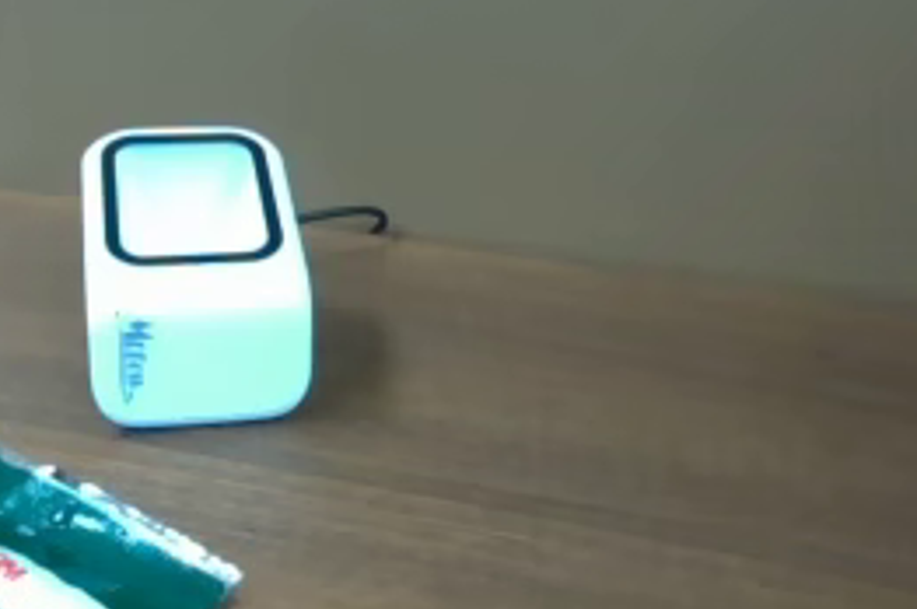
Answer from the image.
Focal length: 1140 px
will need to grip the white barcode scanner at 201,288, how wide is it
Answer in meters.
That'd be about 0.087m.
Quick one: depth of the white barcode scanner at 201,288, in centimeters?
It's about 44.5cm away.
